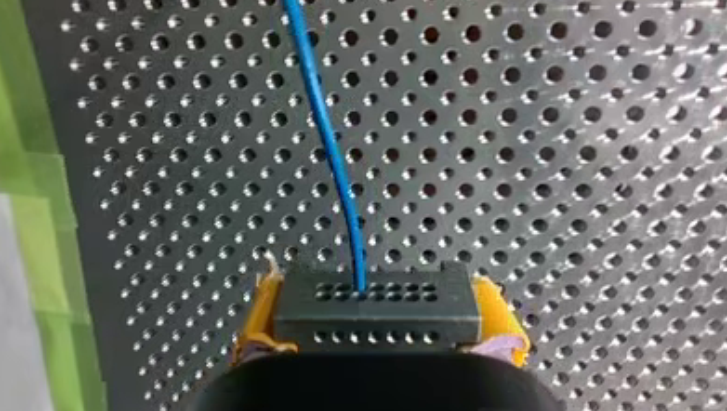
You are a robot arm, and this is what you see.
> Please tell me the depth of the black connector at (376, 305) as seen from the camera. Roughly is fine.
113mm.
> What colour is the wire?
Blue.
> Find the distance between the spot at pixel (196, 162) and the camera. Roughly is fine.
318mm.
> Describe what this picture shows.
A gripper with yellow-orange pads at its sides holds a dark grey block with rows of small openings, with a blue wire running into it, above a perforated metal surface with green tape along the left edge.
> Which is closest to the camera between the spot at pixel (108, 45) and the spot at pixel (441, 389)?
The spot at pixel (441, 389).
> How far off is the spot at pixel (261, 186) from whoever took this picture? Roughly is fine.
318mm.
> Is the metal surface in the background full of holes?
Yes, the metal surface is covered in rows of holes.
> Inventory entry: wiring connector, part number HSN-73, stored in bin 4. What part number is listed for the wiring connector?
The part number listed is HSN-73.
